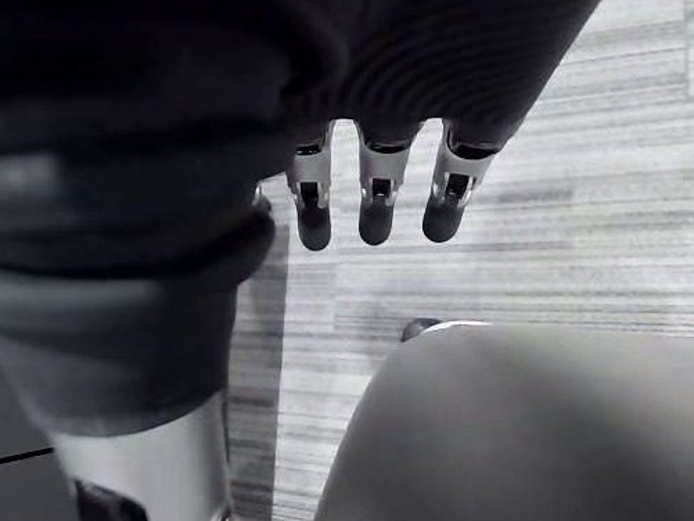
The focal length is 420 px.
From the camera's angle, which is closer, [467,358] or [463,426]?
[463,426]

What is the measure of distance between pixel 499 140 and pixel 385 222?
73mm

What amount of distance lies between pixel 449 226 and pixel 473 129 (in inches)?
3.22

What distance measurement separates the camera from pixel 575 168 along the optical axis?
55.0cm

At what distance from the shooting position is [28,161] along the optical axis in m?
0.046

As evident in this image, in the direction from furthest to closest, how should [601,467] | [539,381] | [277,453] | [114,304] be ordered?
[277,453]
[539,381]
[601,467]
[114,304]

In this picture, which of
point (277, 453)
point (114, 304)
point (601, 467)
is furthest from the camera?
point (277, 453)

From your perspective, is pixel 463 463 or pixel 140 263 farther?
pixel 463 463

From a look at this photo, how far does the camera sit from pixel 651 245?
0.501 metres

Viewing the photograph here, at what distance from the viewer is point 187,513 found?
7.1 centimetres

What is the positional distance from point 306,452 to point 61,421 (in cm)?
63.7

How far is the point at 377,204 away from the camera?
163 millimetres

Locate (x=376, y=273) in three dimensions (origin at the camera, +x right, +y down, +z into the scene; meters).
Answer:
(0.043, 0.022, 0.637)

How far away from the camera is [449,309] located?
23.00 inches

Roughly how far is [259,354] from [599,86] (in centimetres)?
63.2

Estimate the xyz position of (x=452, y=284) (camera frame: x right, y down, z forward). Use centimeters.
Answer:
(14.9, 3.6, 58.8)

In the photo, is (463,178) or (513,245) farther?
(513,245)

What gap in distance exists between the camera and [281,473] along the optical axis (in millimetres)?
643

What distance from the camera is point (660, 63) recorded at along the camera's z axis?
53.0cm

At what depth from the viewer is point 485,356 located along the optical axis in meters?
0.145

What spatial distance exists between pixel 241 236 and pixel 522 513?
82 mm

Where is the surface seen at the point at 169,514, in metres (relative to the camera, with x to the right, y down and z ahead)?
(-0.030, 0.044, 0.069)

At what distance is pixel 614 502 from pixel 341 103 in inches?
3.98
